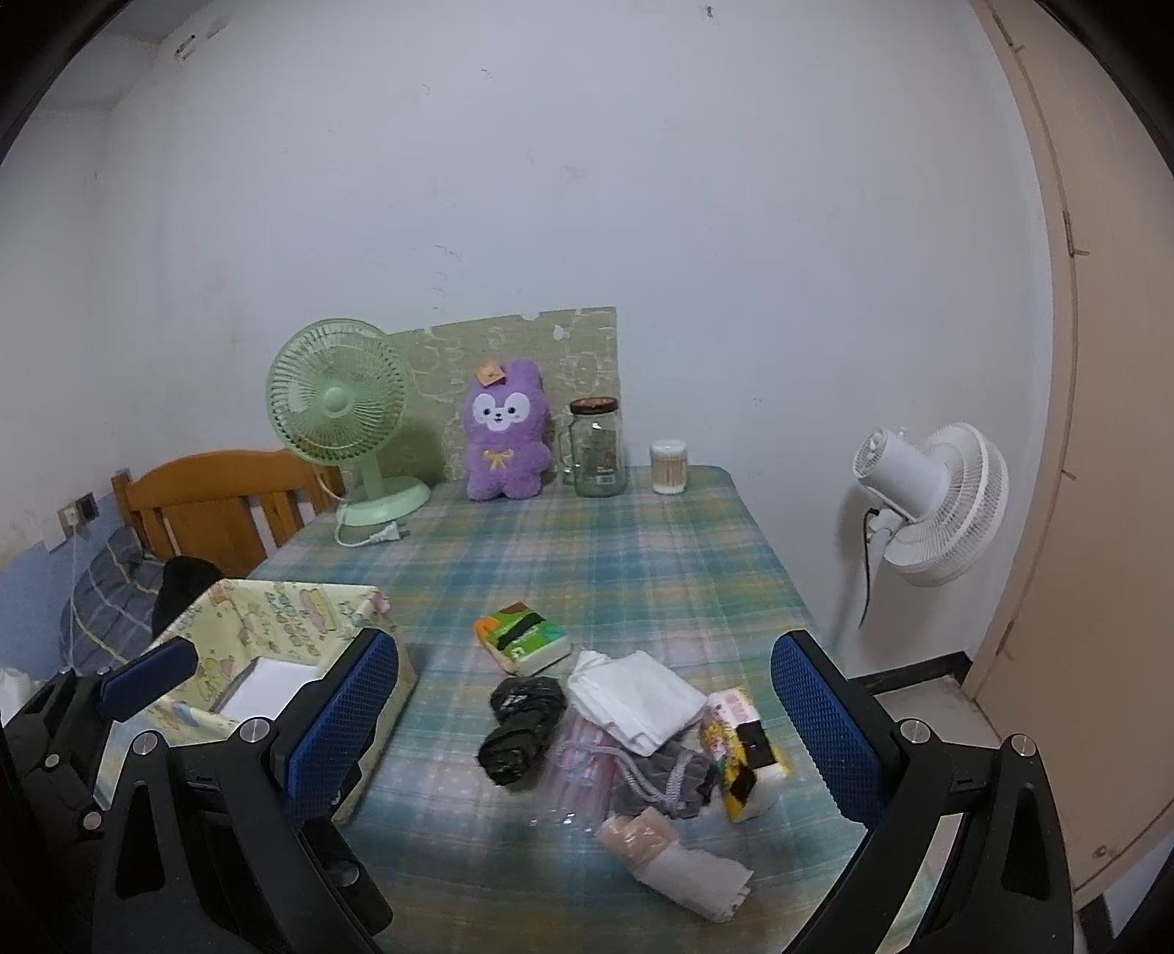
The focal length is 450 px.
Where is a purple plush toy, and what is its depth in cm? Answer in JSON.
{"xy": [503, 415], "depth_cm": 67.2}
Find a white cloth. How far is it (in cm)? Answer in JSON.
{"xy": [633, 697], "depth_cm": 25.0}
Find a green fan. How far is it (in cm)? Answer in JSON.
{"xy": [336, 389], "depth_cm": 53.2}
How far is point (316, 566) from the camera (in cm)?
54.0
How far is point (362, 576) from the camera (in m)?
0.51
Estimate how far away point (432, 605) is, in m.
0.45
